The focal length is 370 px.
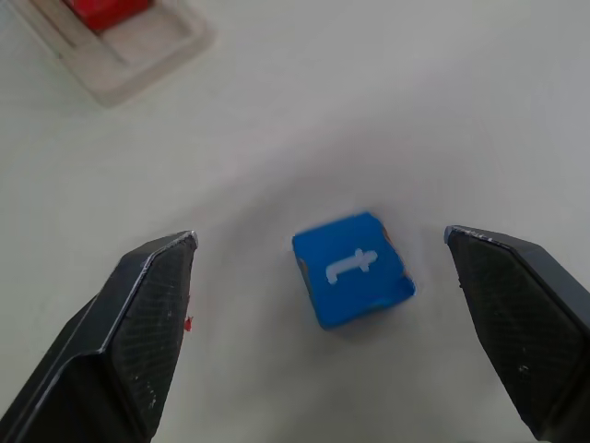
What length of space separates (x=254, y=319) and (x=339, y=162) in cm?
6.4

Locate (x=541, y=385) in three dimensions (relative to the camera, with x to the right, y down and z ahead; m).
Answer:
(0.045, 0.030, 0.065)

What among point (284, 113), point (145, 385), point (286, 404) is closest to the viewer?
point (145, 385)

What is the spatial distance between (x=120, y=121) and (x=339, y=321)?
4.65 inches

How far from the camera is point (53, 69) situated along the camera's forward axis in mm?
160

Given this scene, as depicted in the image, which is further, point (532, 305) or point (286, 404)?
point (286, 404)

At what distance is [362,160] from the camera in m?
0.134

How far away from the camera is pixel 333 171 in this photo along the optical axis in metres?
0.133

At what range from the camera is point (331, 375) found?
4.04 inches

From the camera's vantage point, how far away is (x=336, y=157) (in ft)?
0.444

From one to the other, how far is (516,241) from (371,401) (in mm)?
55

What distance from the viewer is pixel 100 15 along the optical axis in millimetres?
159

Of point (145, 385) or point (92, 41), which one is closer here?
point (145, 385)

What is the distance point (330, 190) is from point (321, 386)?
6.4cm

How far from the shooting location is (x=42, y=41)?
16.7 cm

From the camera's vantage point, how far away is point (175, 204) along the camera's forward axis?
13.1cm

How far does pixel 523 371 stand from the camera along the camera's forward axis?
0.070 meters

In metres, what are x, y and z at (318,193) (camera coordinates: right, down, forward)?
(0.010, -0.010, 0.130)

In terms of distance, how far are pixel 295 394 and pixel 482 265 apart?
60mm

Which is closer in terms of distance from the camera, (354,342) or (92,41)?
(354,342)

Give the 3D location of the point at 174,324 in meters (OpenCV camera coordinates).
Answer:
(-0.026, 0.023, 0.082)

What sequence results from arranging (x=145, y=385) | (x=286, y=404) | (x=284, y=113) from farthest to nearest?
1. (x=284, y=113)
2. (x=286, y=404)
3. (x=145, y=385)
